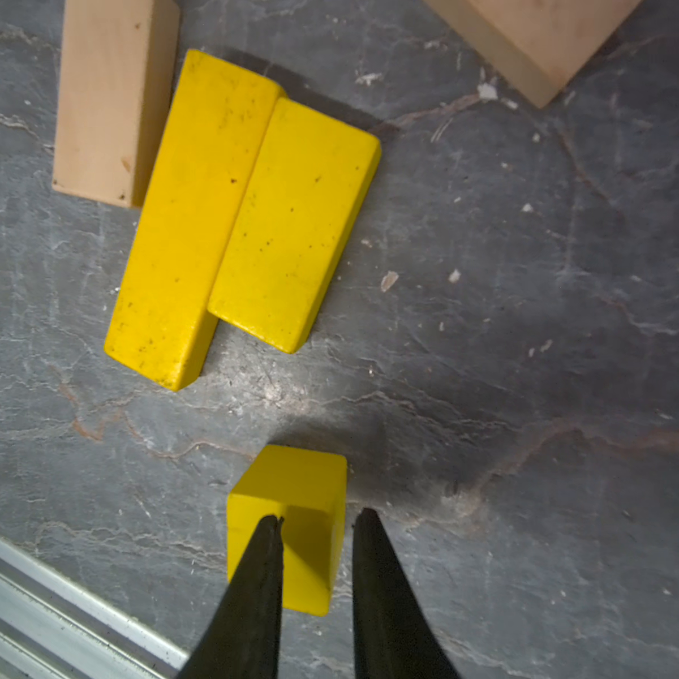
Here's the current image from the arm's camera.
If the hand keeps moving straight where it points, how far until the fingertips are level with the yellow block at (317,163)? A rough figure will do.
5 cm

Hey, is the hand aimed at the yellow block at (317,163) to within about 5 cm?
No

